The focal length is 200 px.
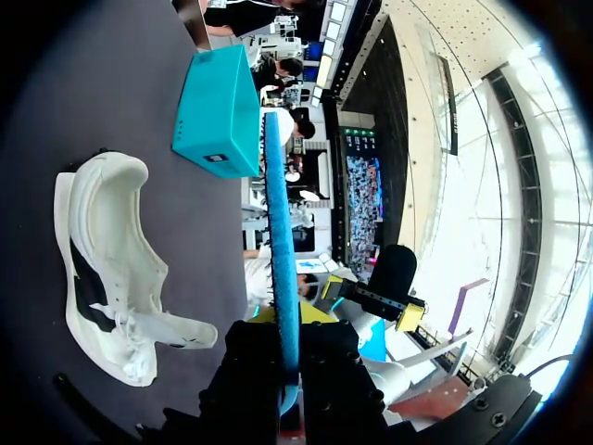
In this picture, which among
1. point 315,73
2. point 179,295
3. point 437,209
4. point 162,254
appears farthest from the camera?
point 315,73

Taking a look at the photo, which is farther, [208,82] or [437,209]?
[437,209]

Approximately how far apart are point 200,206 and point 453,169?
573.3cm

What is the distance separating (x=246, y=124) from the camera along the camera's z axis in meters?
0.685

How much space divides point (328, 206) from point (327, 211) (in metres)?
0.213

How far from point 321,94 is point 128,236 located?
8693 mm

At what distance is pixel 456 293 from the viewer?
11.105ft

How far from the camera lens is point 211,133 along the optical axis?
33.3 cm

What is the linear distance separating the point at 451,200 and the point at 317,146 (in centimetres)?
510.1

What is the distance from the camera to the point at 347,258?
7097mm

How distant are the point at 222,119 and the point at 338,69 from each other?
804.4cm

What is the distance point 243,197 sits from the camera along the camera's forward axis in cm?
251.4

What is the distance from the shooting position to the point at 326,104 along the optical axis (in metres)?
6.817

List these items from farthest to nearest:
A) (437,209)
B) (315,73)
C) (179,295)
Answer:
(315,73) > (437,209) > (179,295)

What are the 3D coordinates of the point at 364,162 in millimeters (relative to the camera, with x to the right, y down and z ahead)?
(2571, -2365, 6619)

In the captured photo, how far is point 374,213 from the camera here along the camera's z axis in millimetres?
6715

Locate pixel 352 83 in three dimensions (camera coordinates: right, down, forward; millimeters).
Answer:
(2348, -5800, 6141)

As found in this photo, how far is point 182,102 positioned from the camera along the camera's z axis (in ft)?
1.067

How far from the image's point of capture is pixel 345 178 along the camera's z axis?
269.21 inches

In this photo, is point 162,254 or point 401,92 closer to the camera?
point 162,254

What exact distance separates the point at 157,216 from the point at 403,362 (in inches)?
90.06

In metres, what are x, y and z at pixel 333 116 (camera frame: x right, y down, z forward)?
(1.531, -4.401, 6.812)

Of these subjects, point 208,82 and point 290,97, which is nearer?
point 208,82
